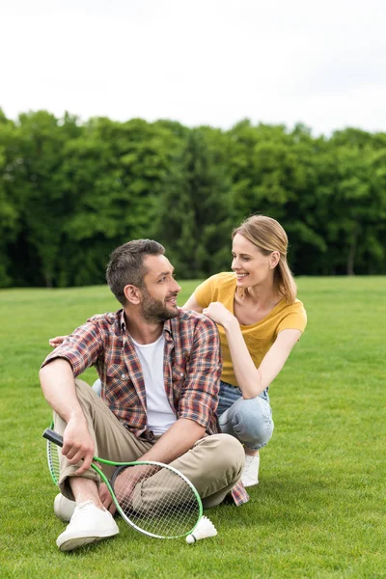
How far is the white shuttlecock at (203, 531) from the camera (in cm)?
414.1
